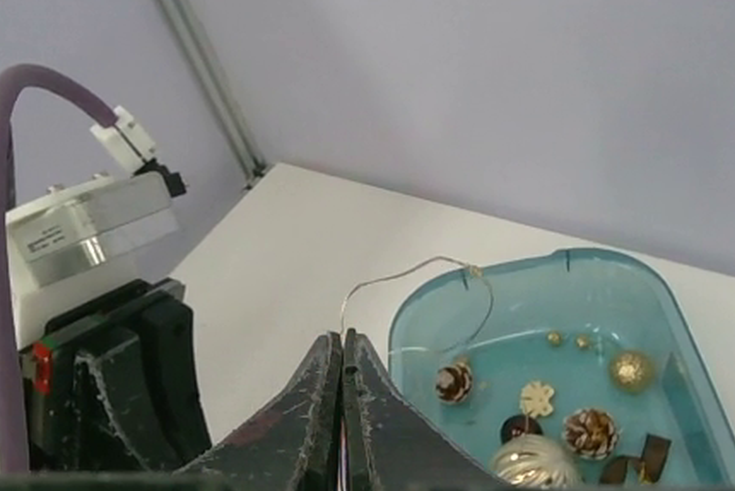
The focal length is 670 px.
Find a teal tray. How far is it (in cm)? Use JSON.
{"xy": [593, 293], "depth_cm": 63.5}
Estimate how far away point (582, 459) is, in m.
0.566
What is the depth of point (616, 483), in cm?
54.8
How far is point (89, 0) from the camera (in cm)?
79.8
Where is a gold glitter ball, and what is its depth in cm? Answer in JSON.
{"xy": [631, 370], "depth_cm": 59.0}
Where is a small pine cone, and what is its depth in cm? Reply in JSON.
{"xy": [590, 431], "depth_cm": 55.5}
